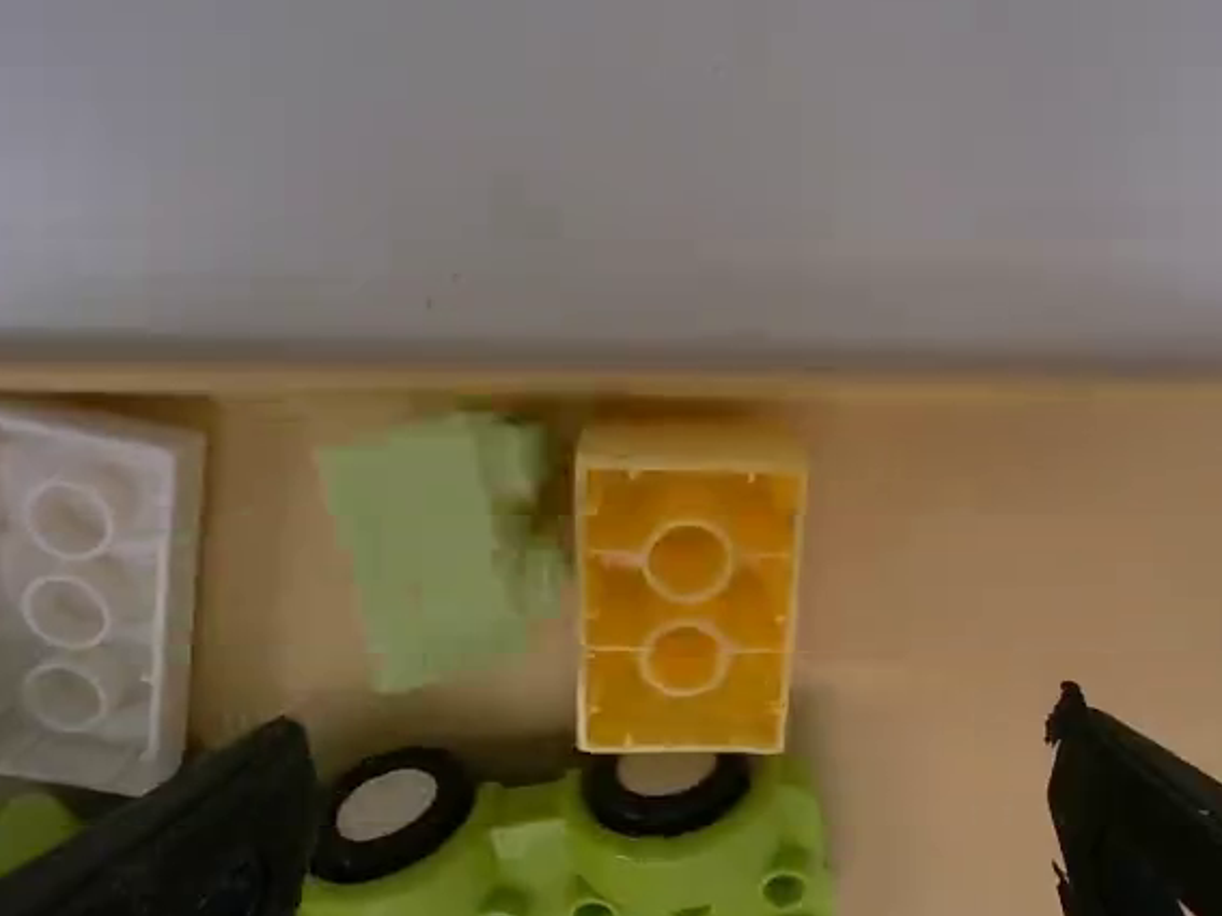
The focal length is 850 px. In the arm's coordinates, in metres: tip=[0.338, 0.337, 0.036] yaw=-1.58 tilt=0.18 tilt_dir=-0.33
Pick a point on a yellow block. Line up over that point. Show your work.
Yellow block: at (686, 587)
Where the gripper would land: (673, 623)
Offset right in the image ≈ 0.002 m
Offset up in the image ≈ 0.005 m
Image right, in the arm's axes = (cos(yaw), sin(yaw)) = (cos(-1.58), sin(-1.58)) = (-0.009, -1.000)
Image up, in the arm's axes = (-sin(yaw), cos(yaw)) = (1.000, -0.009)
Move = offset right × image right + offset up × image up = 0.002 × (-0.009, -1.000) + 0.005 × (1.000, -0.009) = (0.005, -0.002) m
Goal = tip + move = (0.338, 0.337) + (0.005, -0.002) = (0.343, 0.335) m
Distance to move = √(0.005² + (-0.002)²) = 0.005 m
Already lined up (within 0.02 m)? 0.005 < 0.02, so yes
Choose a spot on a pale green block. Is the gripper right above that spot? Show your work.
Pale green block: at (429, 544)
Where the gripper would land: (673, 623)
Offset right in the image ≈ -0.036 m
Offset up in the image ≈ 0.011 m
Image right, in the arm's axes = (cos(yaw), sin(yaw)) = (cos(-1.58), sin(-1.58)) = (-0.009, -1.000)
Image up, in the arm's axes = (-sin(yaw), cos(yaw)) = (1.000, -0.009)
Move = offset right × image right + offset up × image up = -0.036 × (-0.009, -1.000) + 0.011 × (1.000, -0.009) = (0.011, 0.036) m
Goal = tip + move = (0.338, 0.337) + (0.011, 0.036) = (0.349, 0.373) m
Distance to move = √(0.011² + 0.036²) = 0.038 m
Lined up (within 0.02 m)? 0.038 ≥ 0.02, so no
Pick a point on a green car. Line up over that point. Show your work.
Green car: at (602, 886)
Where the gripper would land: (673, 623)
Offset right in the image ≈ -0.012 m
Offset up in the image ≈ -0.048 m
Image right, in the arm's axes = (cos(yaw), sin(yaw)) = (cos(-1.58), sin(-1.58)) = (-0.009, -1.000)
Image up, in the arm's axes = (-sin(yaw), cos(yaw)) = (1.000, -0.009)
Move = offset right × image right + offset up × image up = -0.012 × (-0.009, -1.000) + (-0.048) × (1.000, -0.009) = (-0.048, 0.012) m
Goal = tip + move = (0.338, 0.337) + (-0.048, 0.012) = (0.290, 0.349) m
Distance to move = √((-0.048)² + 0.012²) = 0.049 m
Already lined up (within 0.02 m)? 0.049 ≥ 0.02, so no
